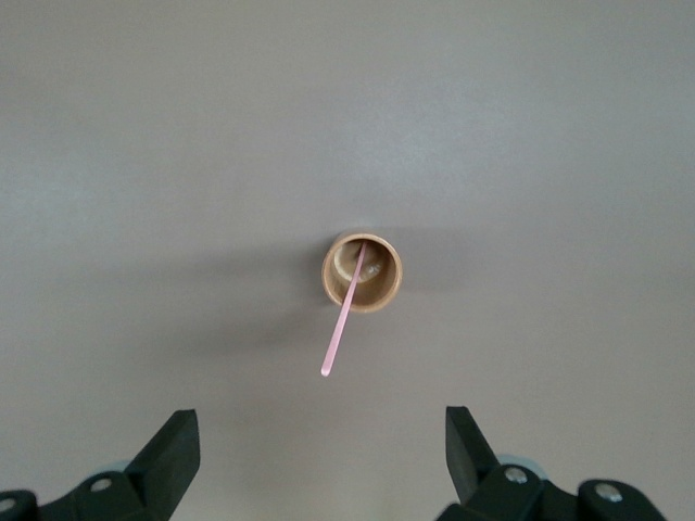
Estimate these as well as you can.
From the camera, how far is pixel column 647, row 460? -> I'd say 59.0 centimetres.
Pixel column 546, row 348 is how far from the camera? -> Roughly 56.3 centimetres from the viewpoint.
Is pixel column 392, row 46 farther from the camera than pixel column 16, row 384? Yes or no? -> no
What's the range from the camera to pixel column 614, row 42? -> I'd say 49.9 centimetres.
What is the distance between pixel column 16, row 384 and pixel column 496, row 396, measured point to point? -> Somewhere around 66.5 centimetres.
camera to pixel column 678, row 355 distance pls -> Somewhere near 56.4 centimetres.
Quick one: depth of pixel column 496, row 396? -> Close to 57.5 centimetres.
Find the distance between pixel column 546, row 348 and pixel column 647, row 460. -> Close to 22.9 centimetres.
